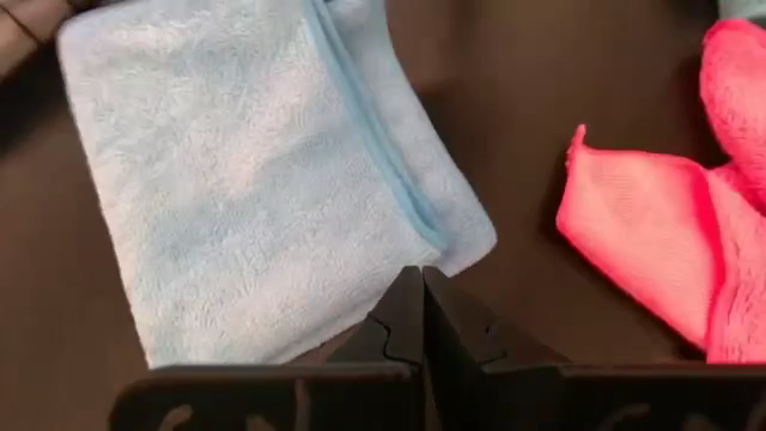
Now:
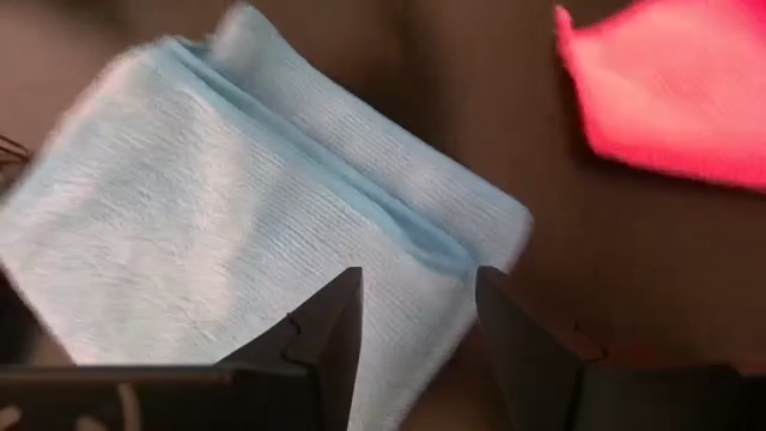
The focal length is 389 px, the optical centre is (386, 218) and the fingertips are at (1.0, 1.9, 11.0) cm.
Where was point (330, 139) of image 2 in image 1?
[385, 115]
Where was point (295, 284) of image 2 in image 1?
[306, 202]
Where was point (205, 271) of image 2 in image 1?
[240, 156]
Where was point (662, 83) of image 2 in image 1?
[617, 206]
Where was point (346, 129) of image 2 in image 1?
[400, 115]
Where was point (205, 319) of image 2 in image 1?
[221, 192]
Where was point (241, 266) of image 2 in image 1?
[271, 167]
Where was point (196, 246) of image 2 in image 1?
[242, 133]
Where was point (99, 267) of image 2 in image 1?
[152, 107]
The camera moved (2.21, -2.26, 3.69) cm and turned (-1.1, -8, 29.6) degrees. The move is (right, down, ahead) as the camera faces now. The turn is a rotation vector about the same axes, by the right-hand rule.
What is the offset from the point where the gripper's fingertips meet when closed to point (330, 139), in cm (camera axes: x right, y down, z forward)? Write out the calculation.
Match in image 1: (385, 115)
Lens distortion: small
With the camera's turn undone = (385, 115) rotated by (1.1, 8, -29.6) degrees = (384, 108)
Shift in x = 384 - 330 = 54 px
Pixels from centre = 384 - 386 = -2 px
Depth = (focal length * move right - pixels from centre * move ahead) / shift = (389 * 2.21 - (-2) * 3.69) / 54 = (859.69 - (-7.38)) / 54 = 867.07 / 54 = 16.1 cm
Right of the camera = (x - centre x) * depth / focal length = (330 - 386) * 16.1 / 389 = -2.3 cm
Down from the camera = (y - centre y) * depth / focal length = (139 - 218) * 16.1 / 389 = -3.3 cm
From the fingertips = (right, down, depth) - fingertips = (-2.3, -3.3, 16.1) - (1.0, 1.9, 11.0) = (-3.3, -5.2, 5.1) cm
Would closing now pinch that exact spot? no
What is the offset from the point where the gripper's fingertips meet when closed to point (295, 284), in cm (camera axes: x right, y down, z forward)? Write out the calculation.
Match in image 1: (306, 202)
Lens distortion: small
With the camera's turn undone = (306, 202) rotated by (1.1, 8, -29.6) degrees = (360, 222)
Shift in x = 360 - 295 = 65 px
Pixels from centre = 360 - 386 = -26 px
Depth = (focal length * move right - pixels from centre * move ahead) / shift = (389 * 2.21 - (-26) * 3.69) / 65 = (859.69 - (-95.94)) / 65 = 955.63 / 65 = 14.7 cm
Right of the camera = (x - centre x) * depth / focal length = (295 - 386) * 14.7 / 389 = -3.4 cm
Down from the camera = (y - centre y) * depth / focal length = (284 - 218) * 14.7 / 389 = 2.5 cm
From the fingertips = (right, down, depth) - fingertips = (-3.4, 2.5, 14.7) - (1.0, 1.9, 11.0) = (-4.4, 0.6, 3.7) cm
Would closing now pinch that exact spot? no
